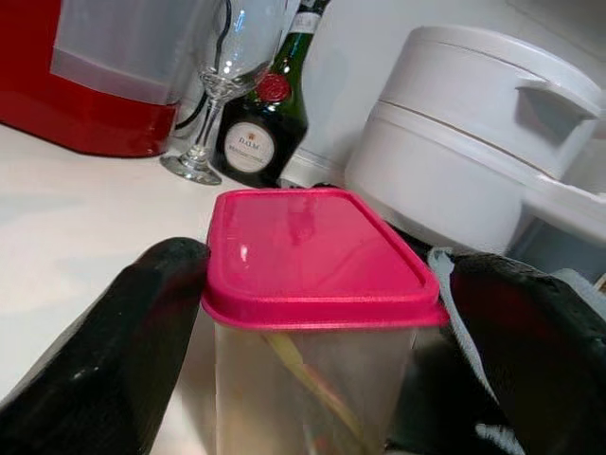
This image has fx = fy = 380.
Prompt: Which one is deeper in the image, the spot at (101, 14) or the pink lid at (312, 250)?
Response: spot at (101, 14)

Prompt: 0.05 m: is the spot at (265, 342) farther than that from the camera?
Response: Yes

